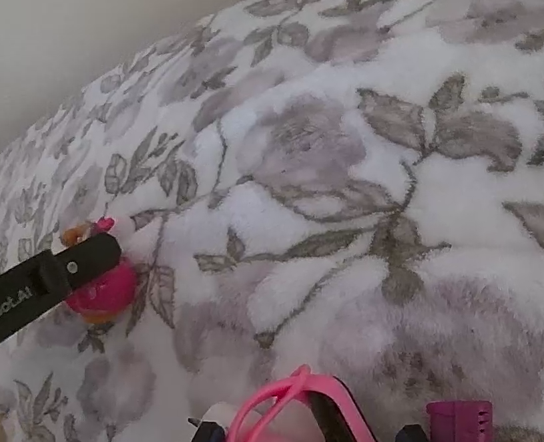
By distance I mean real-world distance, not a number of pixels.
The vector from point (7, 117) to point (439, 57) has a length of 70 centimetres.
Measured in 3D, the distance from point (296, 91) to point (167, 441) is 19 centimetres.
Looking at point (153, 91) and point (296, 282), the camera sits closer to point (296, 282).
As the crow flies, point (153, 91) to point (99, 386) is 24 centimetres.
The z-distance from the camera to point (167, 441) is 16 centimetres.
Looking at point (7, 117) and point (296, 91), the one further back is point (7, 117).
